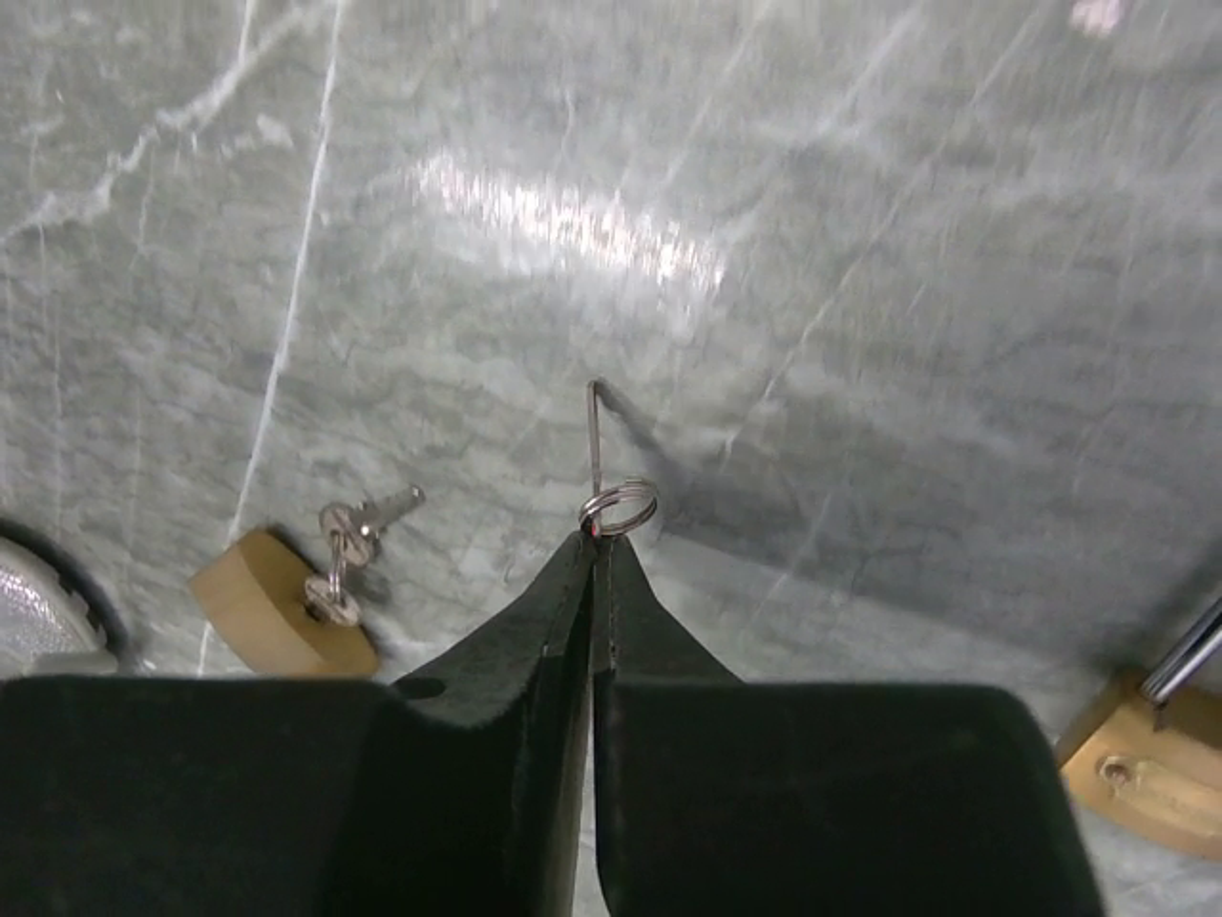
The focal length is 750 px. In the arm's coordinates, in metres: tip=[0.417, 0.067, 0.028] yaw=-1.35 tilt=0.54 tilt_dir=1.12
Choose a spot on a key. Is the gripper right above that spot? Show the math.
Key: pixel (596, 449)
Spot straight below the gripper: (622, 517)
Error right in the image ≈ -0.007 m
Error up in the image ≈ 0.014 m
Image right, in the arm's axes = (cos(yaw), sin(yaw)) = (cos(-1.35), sin(-1.35)) = (0.219, -0.976)
Image up, in the arm's axes = (-sin(yaw), cos(yaw)) = (0.976, 0.219)
Move = error right * image right + error up * image up = -0.007 * (0.219, -0.976) + 0.014 * (0.976, 0.219) = (0.012, 0.010) m
Goal = tip + move = (0.417, 0.067) + (0.012, 0.010) = (0.429, 0.077) m
Distance to move = sqrt(0.012^2 + 0.010^2) = 0.016 m
Lined up (within 0.02 m)? 0.016 < 0.02, so yes
